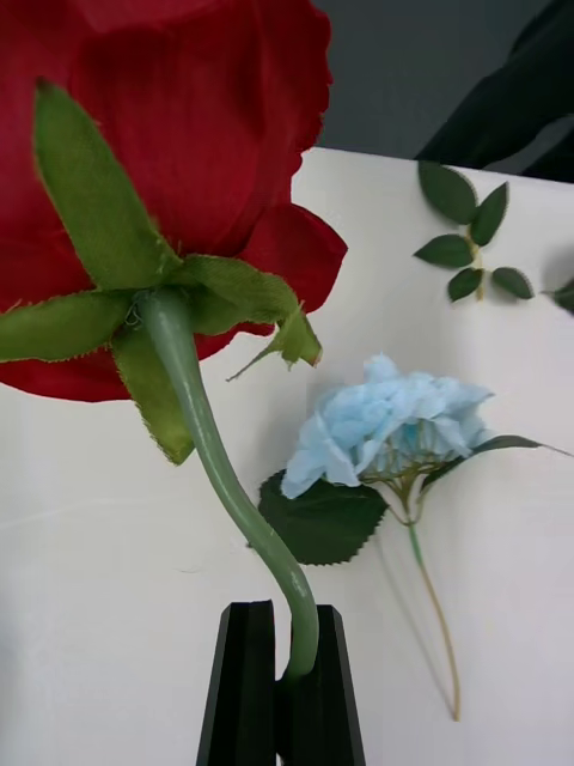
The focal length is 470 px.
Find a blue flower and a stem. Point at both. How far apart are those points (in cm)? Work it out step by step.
Blue flower: pixel (388, 424), depth ~ 30.3 cm
Stem: pixel (170, 326), depth ~ 8.1 cm
Difference in the image plane ~ 9.4 cm
Depth difference = 30.3 - 8.1 = 22.2 cm
Total distance = sqrt(difference in the image plane**2 + depth difference**2) = sqrt(9.4**2 + 22.2**2) = 24.1 cm
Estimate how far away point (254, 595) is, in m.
0.347
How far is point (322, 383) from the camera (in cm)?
38.3
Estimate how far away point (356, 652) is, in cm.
36.3
